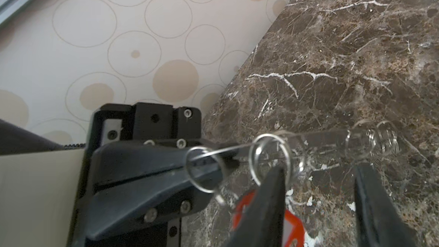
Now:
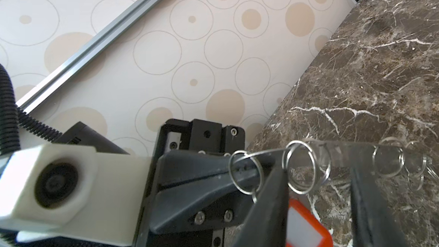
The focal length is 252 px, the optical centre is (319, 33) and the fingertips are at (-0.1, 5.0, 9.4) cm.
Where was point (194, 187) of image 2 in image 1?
[141, 185]
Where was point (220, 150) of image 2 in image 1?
[171, 136]
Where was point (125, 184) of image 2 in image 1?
[50, 186]
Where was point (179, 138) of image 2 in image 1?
[119, 125]
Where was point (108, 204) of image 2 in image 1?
[26, 214]
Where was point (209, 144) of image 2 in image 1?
[159, 129]
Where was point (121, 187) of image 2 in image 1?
[44, 190]
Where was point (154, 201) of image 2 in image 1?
[91, 203]
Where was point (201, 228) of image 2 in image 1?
[153, 224]
